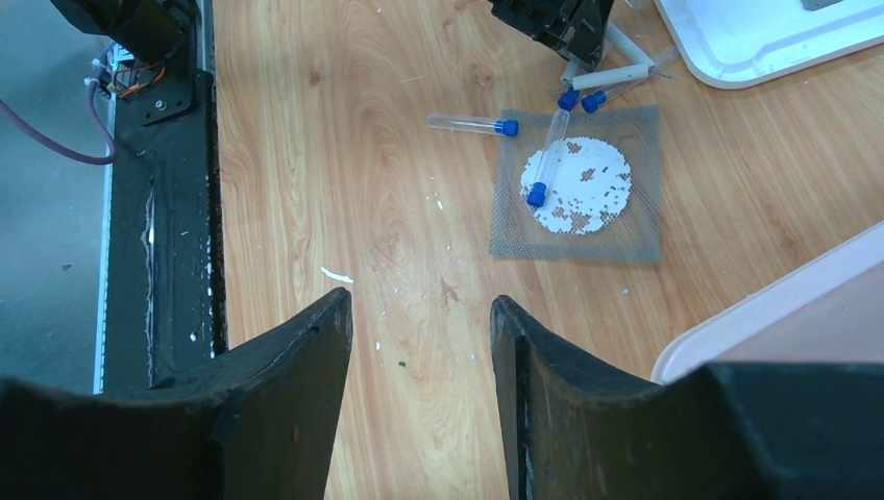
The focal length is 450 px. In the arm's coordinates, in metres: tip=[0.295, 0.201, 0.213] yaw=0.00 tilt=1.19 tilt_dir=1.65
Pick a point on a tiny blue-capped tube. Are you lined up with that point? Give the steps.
Tiny blue-capped tube: at (449, 122)
Where the gripper would land, going straight down: (485, 348)
Offset right in the picture: about -0.025 m
Offset up in the picture: about 0.194 m
Picture right, in the arm's axes = (cos(yaw), sin(yaw)) = (cos(0.00), sin(0.00)) = (1.000, 0.000)
Picture up, in the arm's axes = (-sin(yaw), cos(yaw)) = (0.000, 1.000)
Move = offset right * picture right + offset up * picture up = -0.025 * (1.000, 0.000) + 0.194 * (0.000, 1.000) = (-0.025, 0.194) m
New position = tip + move = (0.295, 0.201) + (-0.025, 0.194) = (0.270, 0.395) m
Length of the move = sqrt((-0.025)^2 + 0.194^2) = 0.196 m
Lined up (within 0.02 m)? 0.196 >= 0.02, so no
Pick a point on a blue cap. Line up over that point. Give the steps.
Blue cap: at (538, 190)
Where the gripper would land, going straight down: (485, 348)
Offset right in the picture: about 0.046 m
Offset up in the picture: about 0.117 m
Picture right, in the arm's axes = (cos(yaw), sin(yaw)) = (cos(0.00), sin(0.00)) = (1.000, 0.000)
Picture up, in the arm's axes = (-sin(yaw), cos(yaw)) = (0.000, 1.000)
Move = offset right * picture right + offset up * picture up = 0.046 * (1.000, 0.000) + 0.117 * (0.000, 1.000) = (0.046, 0.117) m
New position = tip + move = (0.295, 0.201) + (0.046, 0.117) = (0.341, 0.318) m
Length of the move = sqrt(0.046^2 + 0.117^2) = 0.126 m
Already lined up (within 0.02 m)? 0.126 >= 0.02, so no
